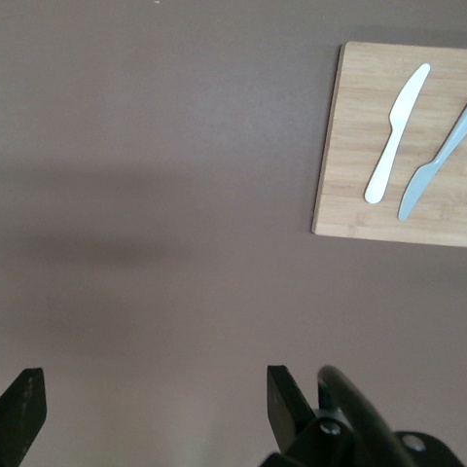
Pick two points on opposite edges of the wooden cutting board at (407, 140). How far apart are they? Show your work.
Actual span ~ 23.7 cm
Endpoints: (400, 241), (414, 46)
Span in the image = sqrt((414 - 400)**2 + (241 - 46)**2) = 196 px
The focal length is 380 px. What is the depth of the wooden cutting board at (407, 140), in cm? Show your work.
Depth = focal length * actual span / span in the image = 380 * 23.7 / 196 = 45.9 cm
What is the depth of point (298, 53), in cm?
45.6
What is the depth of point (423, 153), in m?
0.468
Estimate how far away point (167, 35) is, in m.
0.456
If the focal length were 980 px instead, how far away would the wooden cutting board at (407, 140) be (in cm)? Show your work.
Depth = focal length * actual span / span in the image = 980 * 23.7 / 196 = 118.5 cm
